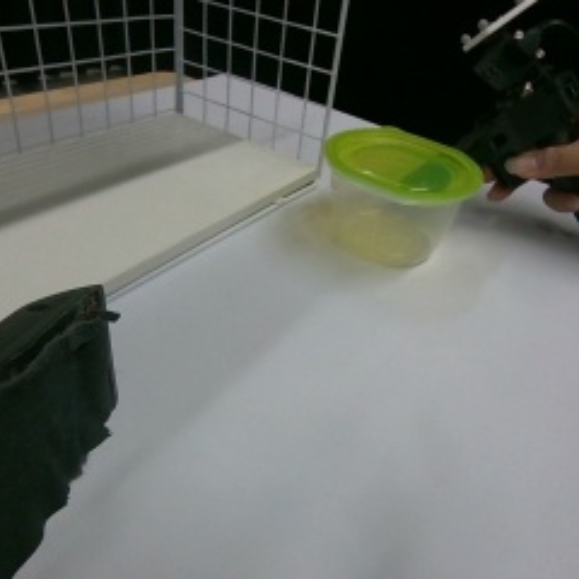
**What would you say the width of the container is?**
Something like 9 centimeters.

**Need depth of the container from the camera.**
Estimated at 33 centimeters.

